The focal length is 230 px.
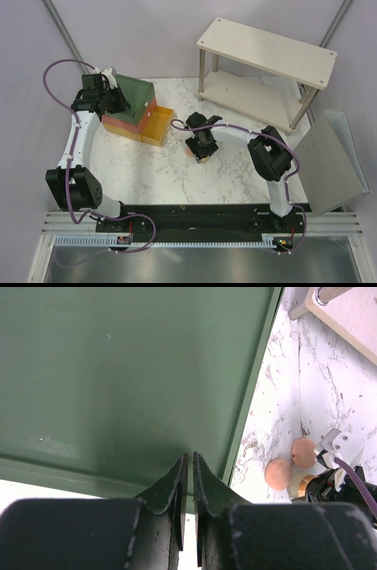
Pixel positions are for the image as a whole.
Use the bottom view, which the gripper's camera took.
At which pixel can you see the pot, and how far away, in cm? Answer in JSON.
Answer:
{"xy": [297, 485], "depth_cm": 44.6}

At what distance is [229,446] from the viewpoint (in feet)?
0.53

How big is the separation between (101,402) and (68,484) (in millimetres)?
50

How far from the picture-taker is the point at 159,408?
0.14 metres

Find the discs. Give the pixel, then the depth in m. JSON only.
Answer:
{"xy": [278, 473], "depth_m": 0.428}

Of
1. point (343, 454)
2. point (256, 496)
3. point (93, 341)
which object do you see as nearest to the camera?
point (93, 341)

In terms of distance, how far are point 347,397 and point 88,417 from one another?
536 mm

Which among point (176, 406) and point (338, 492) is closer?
point (176, 406)

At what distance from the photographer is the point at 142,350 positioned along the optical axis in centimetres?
14.0

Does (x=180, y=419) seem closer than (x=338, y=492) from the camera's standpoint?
Yes

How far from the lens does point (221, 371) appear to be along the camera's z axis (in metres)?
0.16

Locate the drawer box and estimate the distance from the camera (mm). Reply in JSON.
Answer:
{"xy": [118, 375], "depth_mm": 136}

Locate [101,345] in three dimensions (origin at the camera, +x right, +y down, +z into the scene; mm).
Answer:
(-52, -48, 132)

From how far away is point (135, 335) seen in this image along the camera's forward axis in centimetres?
13.8

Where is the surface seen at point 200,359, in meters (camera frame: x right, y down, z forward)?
(0.005, -0.046, 0.152)

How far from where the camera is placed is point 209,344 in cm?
15.4

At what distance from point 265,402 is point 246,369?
279mm

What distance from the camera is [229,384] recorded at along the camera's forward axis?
0.16 metres

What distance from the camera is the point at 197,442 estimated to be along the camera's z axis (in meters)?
0.15
